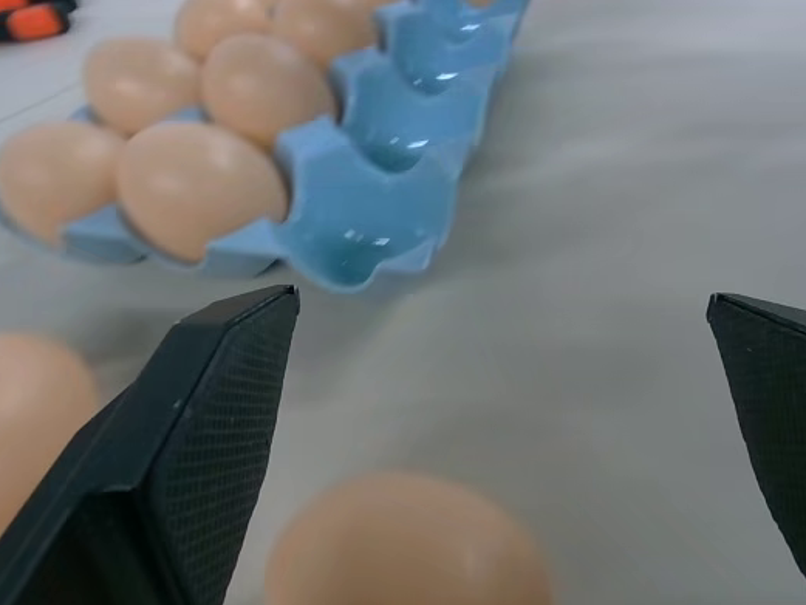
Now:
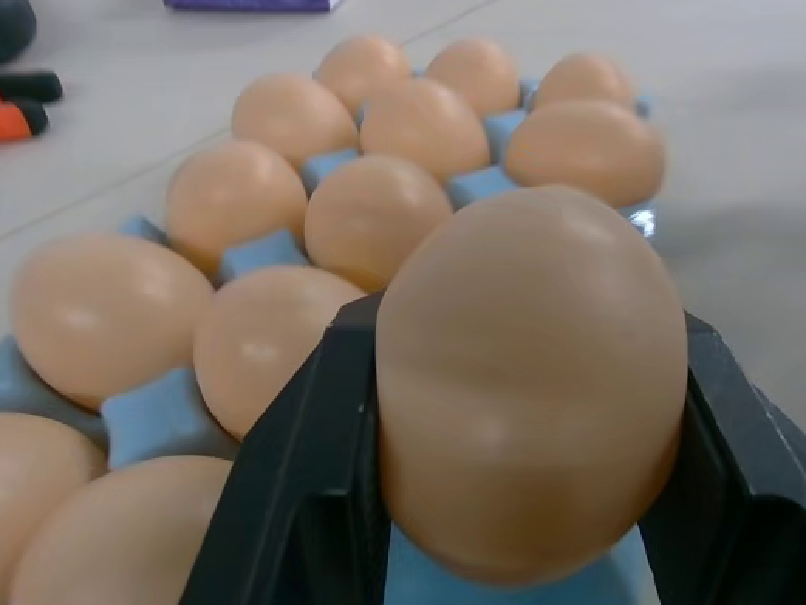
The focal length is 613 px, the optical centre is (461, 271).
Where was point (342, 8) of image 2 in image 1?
out of view
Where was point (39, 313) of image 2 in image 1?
[101, 81]
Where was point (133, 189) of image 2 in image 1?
hidden
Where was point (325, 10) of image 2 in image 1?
out of view
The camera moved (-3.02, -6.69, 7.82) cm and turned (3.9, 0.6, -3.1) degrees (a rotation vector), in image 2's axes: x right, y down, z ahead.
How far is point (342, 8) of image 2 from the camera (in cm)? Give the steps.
In image 1: out of view, so can't triangulate
Depth: about 43.9 cm
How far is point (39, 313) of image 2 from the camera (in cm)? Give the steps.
In image 1: (101, 81)
Lens distortion: small
With the camera's turn undone = (101, 81) rotated by (-3.9, -0.6, 3.1) degrees = (109, 106)
Disparity in y = 106 - 313 = -207 px
Pixels from centre = 106 - 271 = -165 px
Depth = (focal length * move down - pixels from centre * move ahead) / disparity = (613 * (-6.69) - (-165) * 7.82) / (-207) = (-4100.97 - (-1290.3)) / (-207) = -2810.67 / (-207) = 13.6 cm
